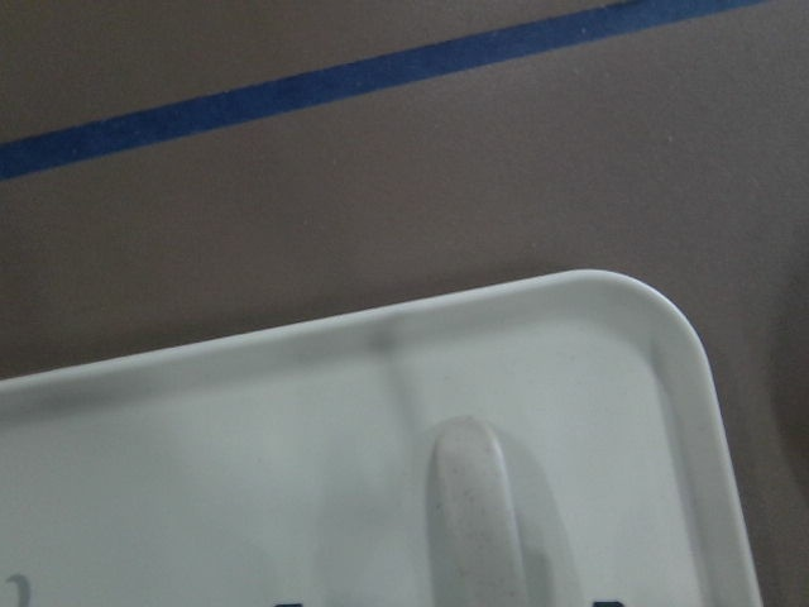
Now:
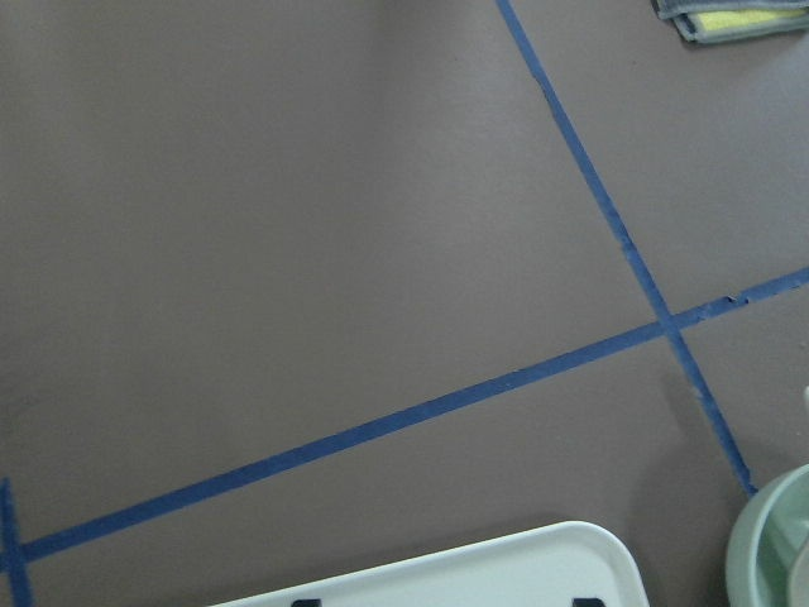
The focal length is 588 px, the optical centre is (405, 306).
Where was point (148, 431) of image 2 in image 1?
out of view
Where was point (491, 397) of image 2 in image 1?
[549, 54]
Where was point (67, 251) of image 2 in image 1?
out of view
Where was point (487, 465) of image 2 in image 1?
[532, 180]
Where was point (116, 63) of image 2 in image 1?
out of view
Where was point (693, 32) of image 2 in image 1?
out of view
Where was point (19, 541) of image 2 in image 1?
out of view
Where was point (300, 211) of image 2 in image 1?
out of view
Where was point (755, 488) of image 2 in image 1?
out of view
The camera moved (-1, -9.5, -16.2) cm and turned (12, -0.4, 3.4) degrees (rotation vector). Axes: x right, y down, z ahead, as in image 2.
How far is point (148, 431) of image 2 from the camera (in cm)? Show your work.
Same point in image 1: out of view, so can't triangulate
Depth by eye ≈ 33.2 cm
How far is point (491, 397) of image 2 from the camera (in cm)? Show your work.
Same point in image 1: (549, 54)
Lens distortion: small
With the camera's turn undone = (549, 54) rotated by (-12, 0.4, -3.4) degrees = (533, 182)
Parallax in y = 182 - 397 = -215 px
Pixels from centre = 182 - 306 = -124 px
Depth = (focal length × move down - pixels from centre × move ahead) / parallax = (588 × (-9.5) - (-124) × (-16.2)) / (-215) = (-5586 - 2008.8) / (-215) = -7594.8 / (-215) = 35.3 cm
